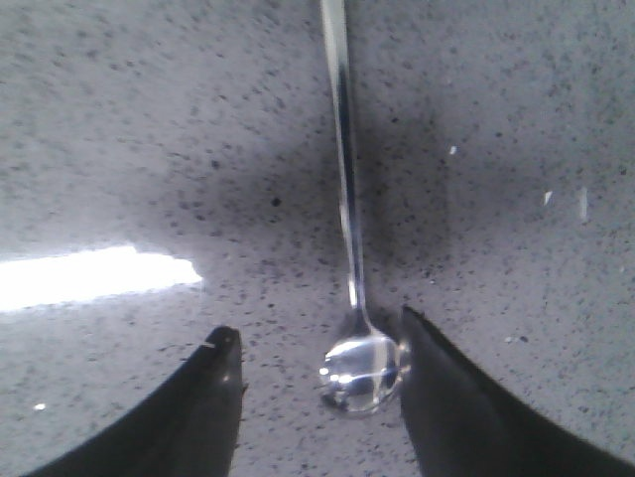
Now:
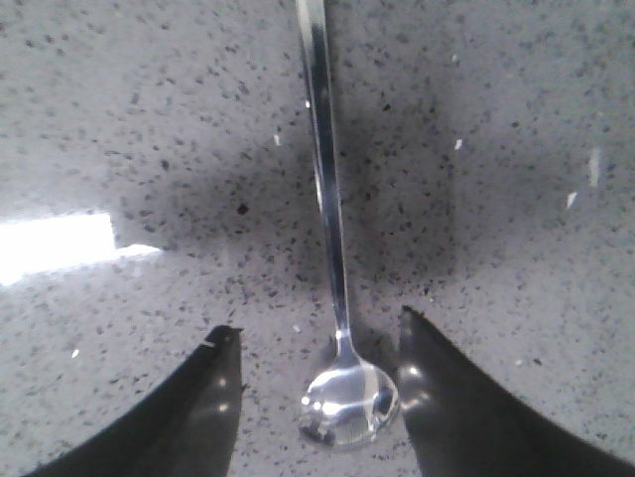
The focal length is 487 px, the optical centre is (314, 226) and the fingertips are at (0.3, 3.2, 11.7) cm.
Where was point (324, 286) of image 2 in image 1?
[341, 269]
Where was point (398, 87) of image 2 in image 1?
[404, 104]
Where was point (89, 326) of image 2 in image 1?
[146, 300]
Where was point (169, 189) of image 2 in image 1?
[217, 184]
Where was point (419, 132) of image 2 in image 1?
[420, 140]
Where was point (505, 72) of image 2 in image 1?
[490, 92]
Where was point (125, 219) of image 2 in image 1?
[181, 209]
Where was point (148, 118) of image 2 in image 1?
[204, 127]
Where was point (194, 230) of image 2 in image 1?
[236, 218]
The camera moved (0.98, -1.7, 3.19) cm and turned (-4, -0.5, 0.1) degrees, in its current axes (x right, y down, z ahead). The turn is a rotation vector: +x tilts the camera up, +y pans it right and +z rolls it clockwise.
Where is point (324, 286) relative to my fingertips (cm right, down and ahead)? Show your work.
In image 1: (341, 269)
Lens distortion: small
Without the rotation = (341, 269) rotated by (4, 0.5, -0.1) degrees = (345, 235)
Disparity in y = 235 - 286 = -51 px
Pixels from centre = 235 - 226 = 9 px
Depth = (focal length × move down - pixels from centre × move ahead) / disparity = (487 × (-1.7) - 9 × 3.19) / (-51) = (-827.9 - 28.71) / (-51) = -856.61 / (-51) = 16.8 cm
Right of the camera = (x - centre x) × depth / focal length = (324 - 314) × 16.8 / 487 = 0.3 cm
Down from the camera = (y - centre y) × depth / focal length = (286 - 226) × 16.8 / 487 = 2.1 cm
Offset = (right, down, depth) - fingertips = (0.3, 2.1, 16.8) - (0.3, 3.2, 11.7) = (0.0, -1.1, 5.1) cm
Would closing now pinch that exact spot? no
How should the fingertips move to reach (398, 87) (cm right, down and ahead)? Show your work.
In image 1: (404, 104)
Lens distortion: small
Without the rotation = (404, 104) rotated by (4, 0.5, -0.1) degrees = (410, 67)
Disparity in y = 67 - 87 = -20 px
Pixels from centre = 67 - 226 = -159 px
Depth = (focal length × move down - pixels from centre × move ahead) / disparity = (487 × (-1.7) - (-159) × 3.19) / (-20) = (-827.9 - (-507.21)) / (-20) = -320.69 / (-20) = 16.0 cm
Right of the camera = (x - centre x) × depth / focal length = (398 - 314) × 16.0 / 487 = 2.8 cm
Down from the camera = (y - centre y) × depth / focal length = (87 - 226) × 16.0 / 487 = -4.6 cm
Offset = (right, down, depth) - fingertips = (2.8, -4.6, 16.0) - (0.3, 3.2, 11.7) = (2.5, -7.8, 4.3) cm
Would closing now pinch that exact spot? no
